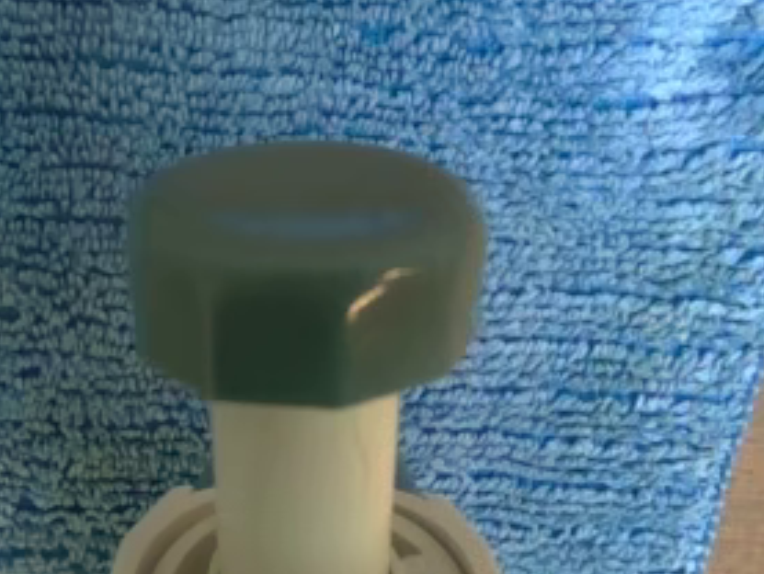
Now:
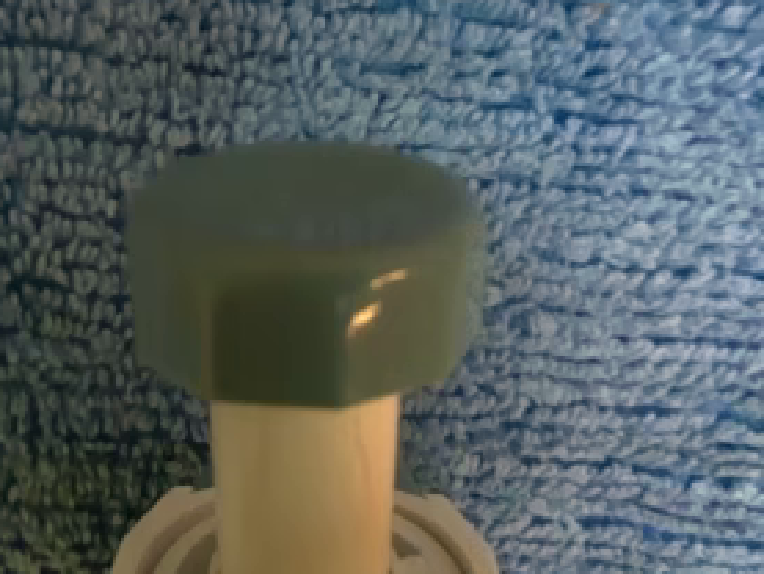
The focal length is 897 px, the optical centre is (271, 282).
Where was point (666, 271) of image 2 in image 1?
[504, 292]
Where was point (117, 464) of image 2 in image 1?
[143, 446]
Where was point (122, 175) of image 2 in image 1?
[139, 245]
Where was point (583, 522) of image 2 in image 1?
[473, 476]
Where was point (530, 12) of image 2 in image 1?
[392, 130]
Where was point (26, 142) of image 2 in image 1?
[78, 228]
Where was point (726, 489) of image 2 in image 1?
[571, 445]
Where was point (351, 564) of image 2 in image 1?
moved
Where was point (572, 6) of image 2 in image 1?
[417, 125]
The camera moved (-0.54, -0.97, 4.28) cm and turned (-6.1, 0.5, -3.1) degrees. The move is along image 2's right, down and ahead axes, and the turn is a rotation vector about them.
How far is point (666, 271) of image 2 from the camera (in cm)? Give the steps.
Match in image 1: (504, 292)
Lens distortion: small
With the camera's turn undone = (504, 292) rotated by (6.1, -0.5, 3.1) degrees = (498, 209)
Shift in x = 498 - 666 = -168 px
Pixels from centre = 498 - 271 = 227 px
Depth = (focal length * move right - pixels from centre * move ahead) / shift = (897 * (-0.54) - 227 * 4.28) / (-168) = (-484.38 - 971.56) / (-168) = -1455.94 / (-168) = 8.7 cm
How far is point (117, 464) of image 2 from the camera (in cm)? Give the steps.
Match in image 1: (143, 446)
Lens distortion: small
With the camera's turn undone = (143, 446) rotated by (6.1, -0.5, 3.1) degrees = (131, 342)
Shift in y = 342 - 464 = -122 px
Pixels from centre = 342 - 282 = 60 px
Depth = (focal length * move down - pixels from centre * move ahead) / shift = (897 * (-0.97) - 60 * 4.28) / (-122) = (-870.09 - 256.8) / (-122) = -1126.89 / (-122) = 9.2 cm
